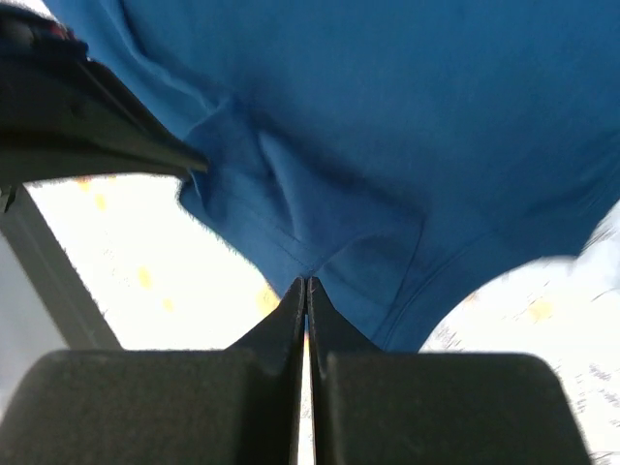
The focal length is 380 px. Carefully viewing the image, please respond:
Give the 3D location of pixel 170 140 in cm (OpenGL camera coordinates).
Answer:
(-7.5, 5.1, -20.3)

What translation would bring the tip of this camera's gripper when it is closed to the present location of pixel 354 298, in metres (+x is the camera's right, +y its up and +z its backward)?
(0.033, -0.026, -0.130)

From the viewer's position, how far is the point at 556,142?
205 millimetres

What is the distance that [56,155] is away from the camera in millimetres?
159

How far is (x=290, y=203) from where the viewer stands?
0.851 feet

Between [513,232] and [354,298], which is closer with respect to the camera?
[513,232]

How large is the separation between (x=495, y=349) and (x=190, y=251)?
27.6 centimetres

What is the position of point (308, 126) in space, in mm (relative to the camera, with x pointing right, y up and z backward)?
(-1, 81, -280)

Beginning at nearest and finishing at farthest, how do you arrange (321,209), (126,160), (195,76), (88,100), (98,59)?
(88,100), (126,160), (321,209), (195,76), (98,59)

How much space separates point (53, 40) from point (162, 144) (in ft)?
0.20

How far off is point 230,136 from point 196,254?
0.14 meters

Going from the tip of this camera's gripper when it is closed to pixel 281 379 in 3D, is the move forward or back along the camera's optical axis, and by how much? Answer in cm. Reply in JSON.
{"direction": "back", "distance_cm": 10.5}

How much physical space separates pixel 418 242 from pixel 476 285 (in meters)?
0.04

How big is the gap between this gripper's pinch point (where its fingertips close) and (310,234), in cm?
10.8

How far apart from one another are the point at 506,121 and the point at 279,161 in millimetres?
145

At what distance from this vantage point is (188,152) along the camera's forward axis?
208 millimetres

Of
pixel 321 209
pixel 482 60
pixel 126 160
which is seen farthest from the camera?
pixel 321 209

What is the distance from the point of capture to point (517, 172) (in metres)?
0.22

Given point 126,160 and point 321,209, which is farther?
point 321,209

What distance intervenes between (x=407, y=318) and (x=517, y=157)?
0.410 ft

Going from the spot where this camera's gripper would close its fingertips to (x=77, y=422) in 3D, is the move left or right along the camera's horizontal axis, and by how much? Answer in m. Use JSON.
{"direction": "left", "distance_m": 0.017}

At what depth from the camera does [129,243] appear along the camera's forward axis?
0.42 m

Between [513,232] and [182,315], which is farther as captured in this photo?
[182,315]

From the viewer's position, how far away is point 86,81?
0.18 metres

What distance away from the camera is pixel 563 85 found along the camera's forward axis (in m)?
0.20

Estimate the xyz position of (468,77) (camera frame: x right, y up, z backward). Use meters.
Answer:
(0.093, 0.094, -0.222)

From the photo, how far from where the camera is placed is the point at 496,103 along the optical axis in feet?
0.71
